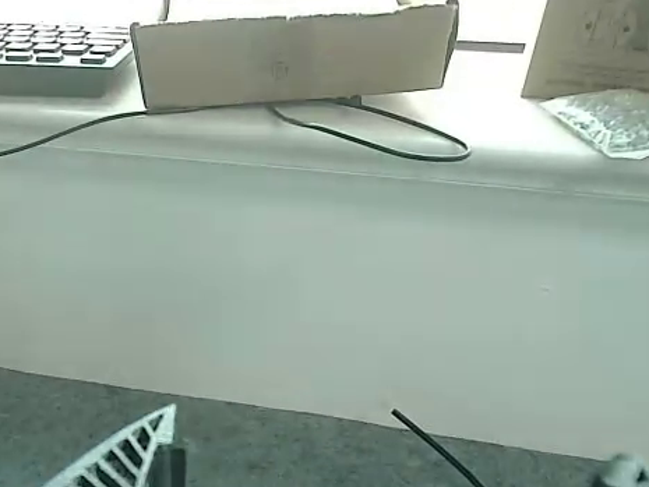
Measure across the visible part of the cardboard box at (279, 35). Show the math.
Real size ≈ 18.3 cm
Edge pixels: (134, 45), (455, 24)
Size in the image = √((455 − 134)² + (45 − 24)²) = 322 px
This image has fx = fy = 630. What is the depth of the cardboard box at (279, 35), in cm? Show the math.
Depth = focal length × real size / size in the image = 630 × 18.3 / 322 = 35.8 cm
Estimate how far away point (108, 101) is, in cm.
40.4
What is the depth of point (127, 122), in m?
0.391
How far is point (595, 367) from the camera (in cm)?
45.5
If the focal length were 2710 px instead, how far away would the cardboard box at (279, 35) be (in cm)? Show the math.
Depth = focal length × real size / size in the image = 2710 × 18.3 / 322 = 154.0 cm
